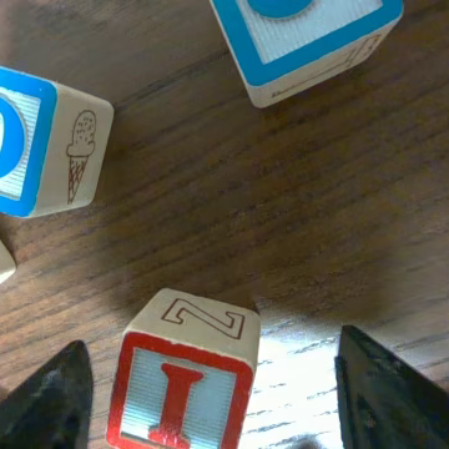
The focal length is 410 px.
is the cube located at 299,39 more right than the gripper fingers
Yes
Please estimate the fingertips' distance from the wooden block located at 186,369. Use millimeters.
10 millimeters
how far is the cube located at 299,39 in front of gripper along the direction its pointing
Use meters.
0.009 meters
